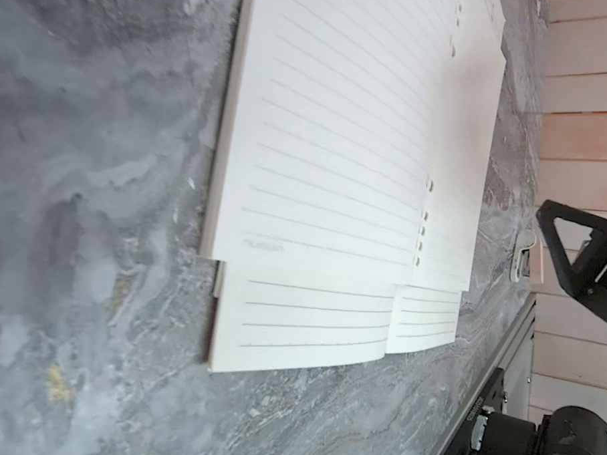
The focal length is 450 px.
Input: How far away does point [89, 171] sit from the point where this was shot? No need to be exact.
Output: 15 cm or so.
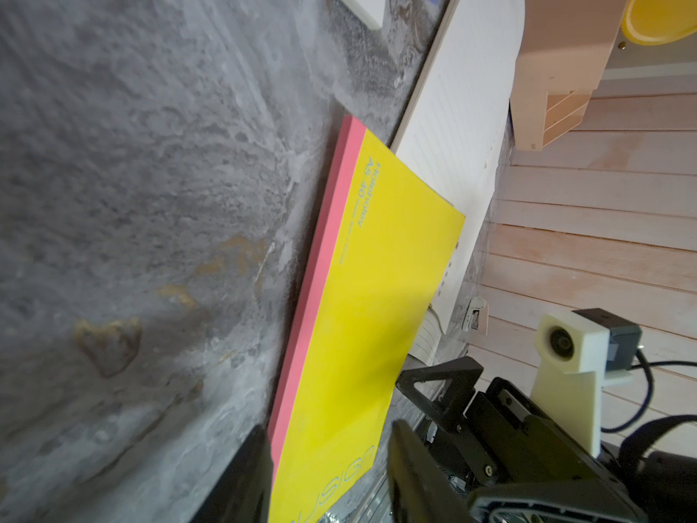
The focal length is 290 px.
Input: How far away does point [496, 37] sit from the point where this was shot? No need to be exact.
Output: 25 cm or so.
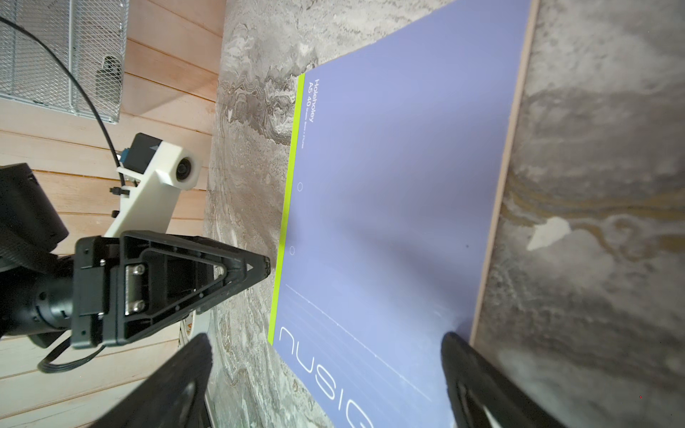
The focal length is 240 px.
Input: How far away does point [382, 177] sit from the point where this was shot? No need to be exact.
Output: 13 cm or so.
